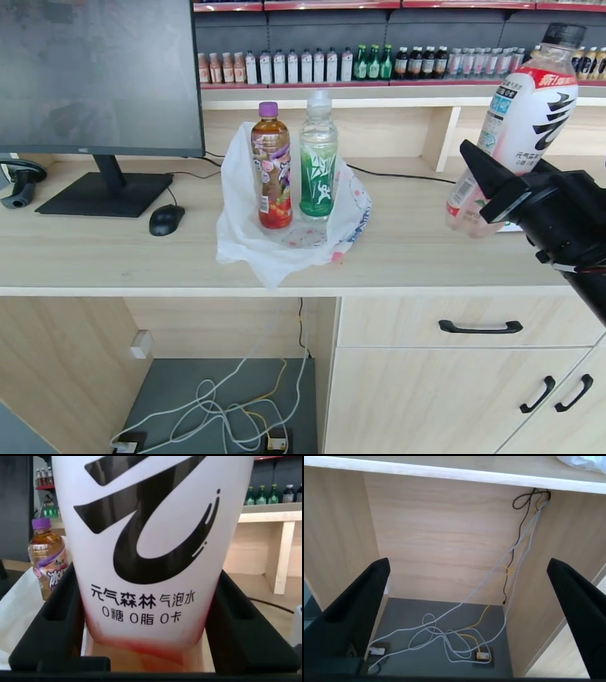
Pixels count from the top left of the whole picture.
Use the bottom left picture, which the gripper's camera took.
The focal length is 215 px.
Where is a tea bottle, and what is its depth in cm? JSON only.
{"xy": [46, 554], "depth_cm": 35.8}
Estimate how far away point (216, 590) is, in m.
0.093
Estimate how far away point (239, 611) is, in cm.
8.5
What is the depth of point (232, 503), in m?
0.063
